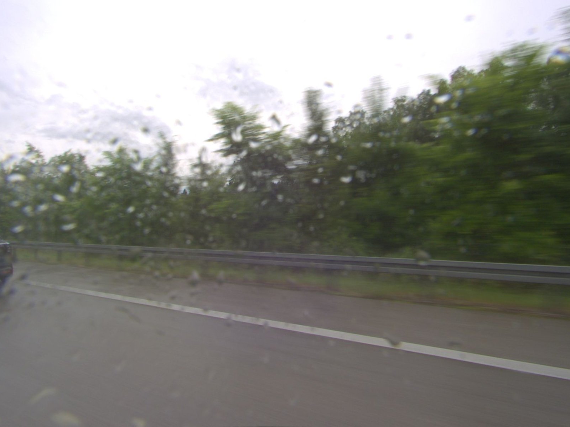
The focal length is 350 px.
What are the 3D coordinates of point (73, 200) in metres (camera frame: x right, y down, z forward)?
(-11.94, -0.68, 19.13)

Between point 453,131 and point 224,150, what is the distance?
745cm

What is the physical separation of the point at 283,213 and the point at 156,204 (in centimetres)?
700

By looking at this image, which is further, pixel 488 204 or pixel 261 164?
pixel 261 164

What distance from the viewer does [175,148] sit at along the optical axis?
15.9 meters

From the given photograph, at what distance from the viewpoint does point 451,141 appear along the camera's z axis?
33.4 ft

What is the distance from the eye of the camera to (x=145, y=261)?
539 inches

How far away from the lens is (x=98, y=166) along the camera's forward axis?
16.3m

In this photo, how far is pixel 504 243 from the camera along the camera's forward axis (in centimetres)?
907

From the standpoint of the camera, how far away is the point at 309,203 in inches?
483

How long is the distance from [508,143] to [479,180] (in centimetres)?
112

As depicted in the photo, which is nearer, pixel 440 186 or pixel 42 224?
pixel 440 186

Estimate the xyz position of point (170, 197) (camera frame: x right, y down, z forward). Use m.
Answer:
(-5.22, -0.70, 15.67)

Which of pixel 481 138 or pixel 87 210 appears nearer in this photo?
pixel 481 138

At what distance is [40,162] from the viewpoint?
19.9m

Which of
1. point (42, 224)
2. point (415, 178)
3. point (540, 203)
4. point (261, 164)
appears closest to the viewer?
point (540, 203)

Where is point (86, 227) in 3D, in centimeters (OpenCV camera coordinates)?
(-1085, 72, 1845)

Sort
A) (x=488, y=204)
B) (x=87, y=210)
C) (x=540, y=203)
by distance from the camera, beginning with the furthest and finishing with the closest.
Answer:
1. (x=87, y=210)
2. (x=488, y=204)
3. (x=540, y=203)

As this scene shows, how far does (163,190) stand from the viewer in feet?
51.3

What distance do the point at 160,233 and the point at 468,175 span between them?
12542mm

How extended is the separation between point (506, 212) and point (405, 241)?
2.53m

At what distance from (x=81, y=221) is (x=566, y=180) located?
1841cm

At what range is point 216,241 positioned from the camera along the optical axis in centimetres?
1440
